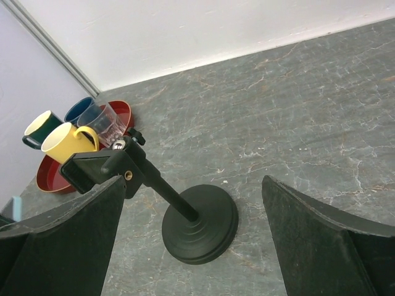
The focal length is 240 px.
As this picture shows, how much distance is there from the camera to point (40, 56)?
778 mm

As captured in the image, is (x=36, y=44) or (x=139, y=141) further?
(x=36, y=44)

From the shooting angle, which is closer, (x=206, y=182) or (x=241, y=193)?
(x=241, y=193)

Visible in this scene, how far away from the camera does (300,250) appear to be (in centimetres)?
9.6

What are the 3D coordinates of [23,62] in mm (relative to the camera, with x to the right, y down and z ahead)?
(-534, -268, 739)

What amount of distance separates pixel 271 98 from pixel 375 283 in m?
0.407

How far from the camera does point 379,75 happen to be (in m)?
0.360

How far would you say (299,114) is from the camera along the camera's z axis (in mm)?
382

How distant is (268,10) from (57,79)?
0.707m

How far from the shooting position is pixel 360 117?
0.328 m

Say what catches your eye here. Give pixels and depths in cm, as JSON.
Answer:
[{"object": "stand", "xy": [200, 225], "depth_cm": 31.4}]

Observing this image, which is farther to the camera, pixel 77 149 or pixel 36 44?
pixel 36 44

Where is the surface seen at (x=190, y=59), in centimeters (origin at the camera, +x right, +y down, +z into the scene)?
(-1.7, -25.0, 67.6)

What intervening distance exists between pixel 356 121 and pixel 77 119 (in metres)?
0.556

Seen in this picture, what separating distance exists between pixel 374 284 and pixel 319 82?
0.412 metres

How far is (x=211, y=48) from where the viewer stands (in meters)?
0.628

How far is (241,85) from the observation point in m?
0.504

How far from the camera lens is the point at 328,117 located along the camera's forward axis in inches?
13.91
